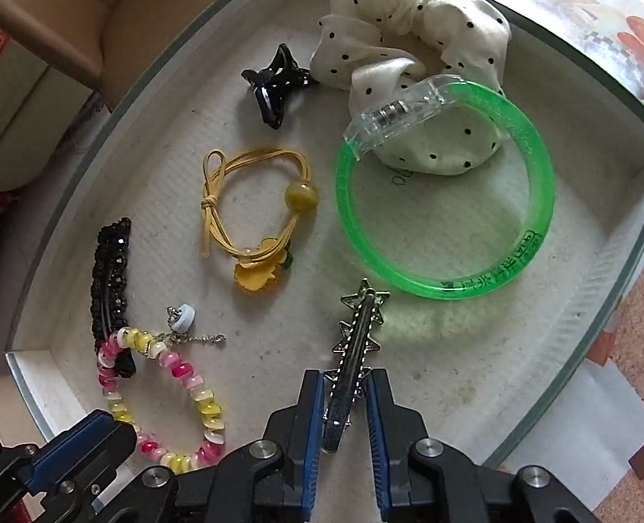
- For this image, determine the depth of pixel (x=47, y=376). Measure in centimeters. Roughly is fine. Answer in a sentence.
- From the lens, pixel (x=47, y=376) is about 16 cm away.
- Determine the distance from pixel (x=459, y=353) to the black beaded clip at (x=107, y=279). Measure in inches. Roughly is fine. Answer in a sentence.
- The real-world distance between pixel (x=459, y=353) and the black beaded clip at (x=107, y=279) is approximately 7 in.
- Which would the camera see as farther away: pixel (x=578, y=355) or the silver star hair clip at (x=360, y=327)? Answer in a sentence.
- Of pixel (x=578, y=355) and the silver star hair clip at (x=360, y=327), the one farther from the camera is the silver star hair clip at (x=360, y=327).
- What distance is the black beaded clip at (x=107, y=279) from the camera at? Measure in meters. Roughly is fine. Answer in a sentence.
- The camera is separated from the black beaded clip at (x=107, y=279) by 0.16 m.
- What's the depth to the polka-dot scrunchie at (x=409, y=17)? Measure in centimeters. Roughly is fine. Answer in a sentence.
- The distance from the camera to the polka-dot scrunchie at (x=409, y=17) is 11 cm.
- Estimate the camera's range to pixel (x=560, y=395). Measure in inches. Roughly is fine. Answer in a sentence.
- From where the picture was taken, pixel (x=560, y=395) is about 4 in away.
